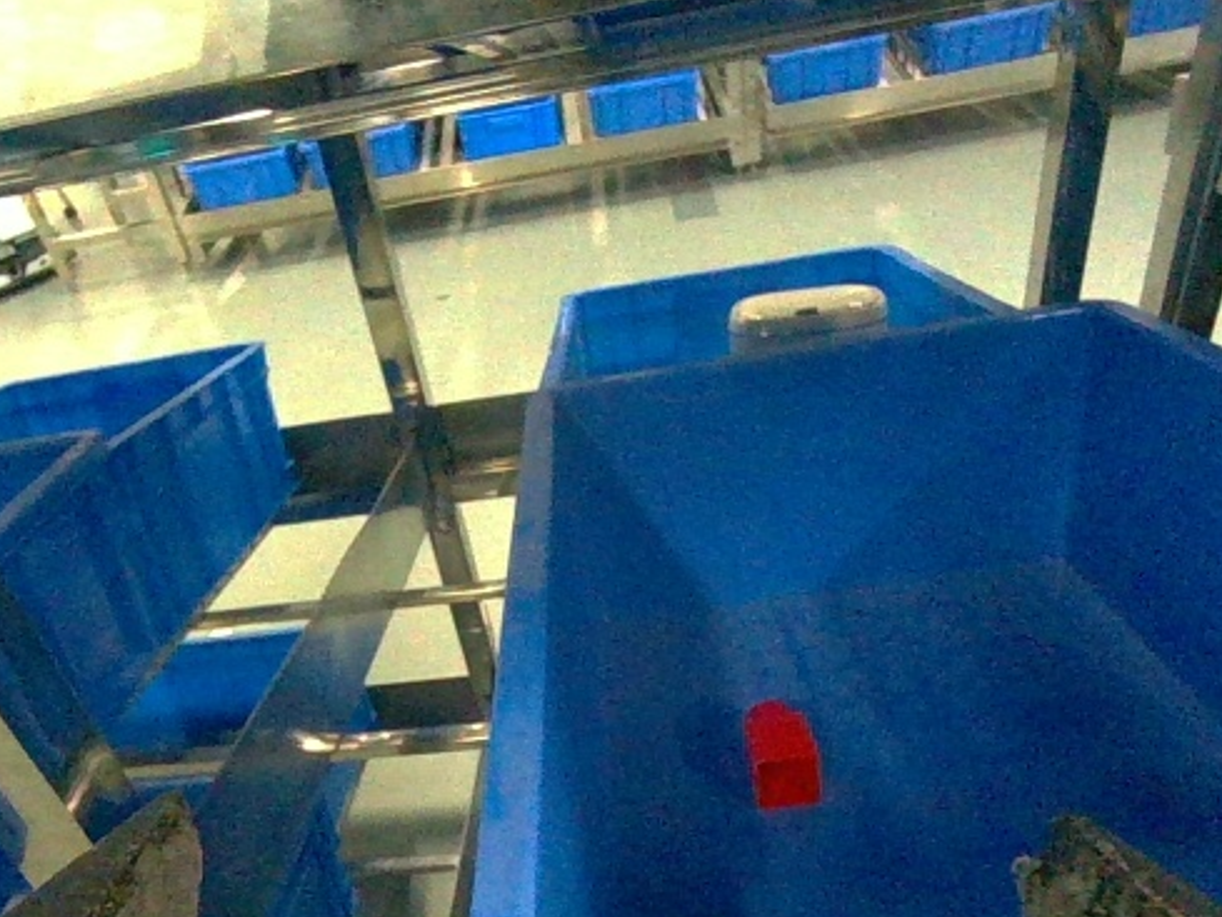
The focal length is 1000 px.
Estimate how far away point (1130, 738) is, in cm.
51.9
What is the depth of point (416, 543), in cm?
101.6
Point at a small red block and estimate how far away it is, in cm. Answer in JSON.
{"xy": [785, 755], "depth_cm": 50.1}
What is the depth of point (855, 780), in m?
0.53
